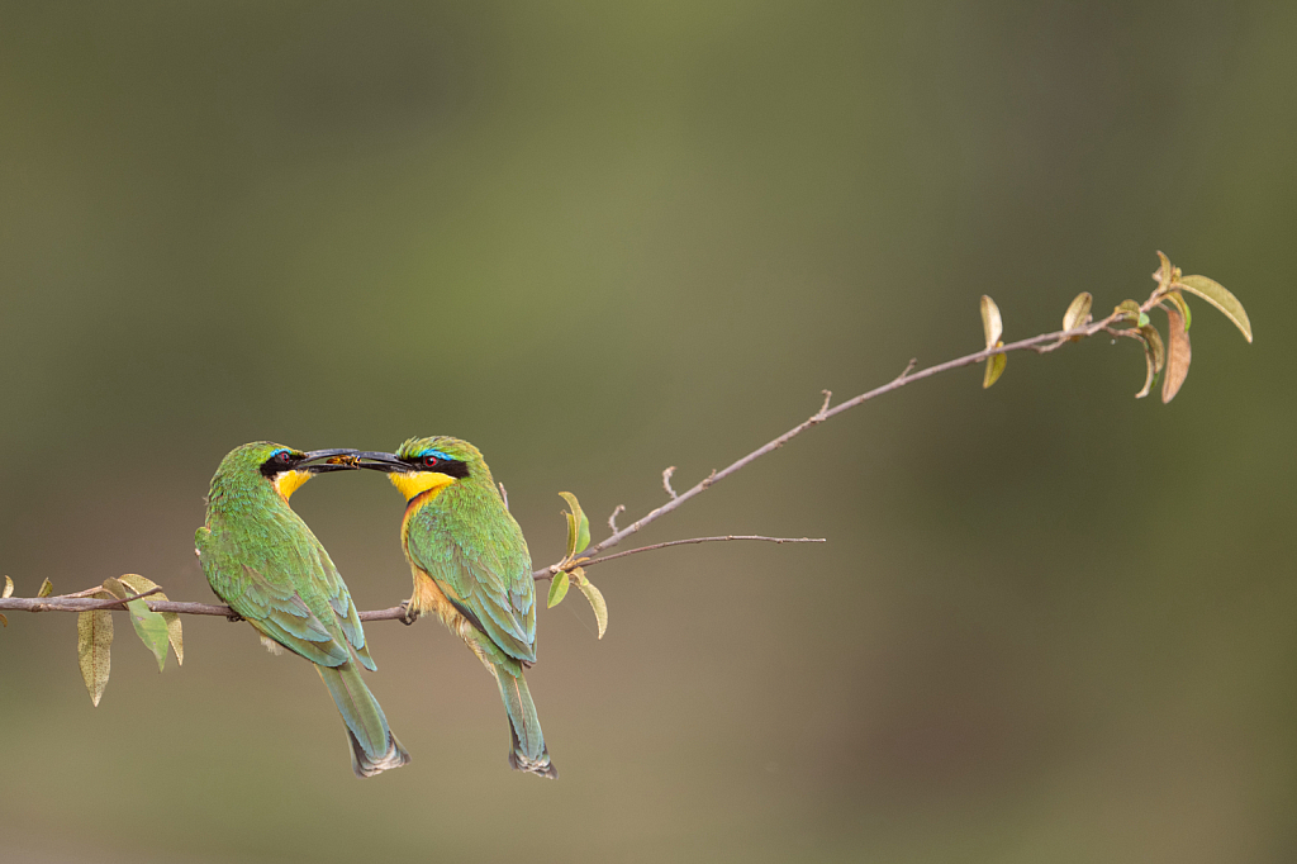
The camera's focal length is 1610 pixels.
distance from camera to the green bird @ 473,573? 27in.
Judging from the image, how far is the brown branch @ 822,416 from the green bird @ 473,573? 6in.
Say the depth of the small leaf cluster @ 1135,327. 29in.
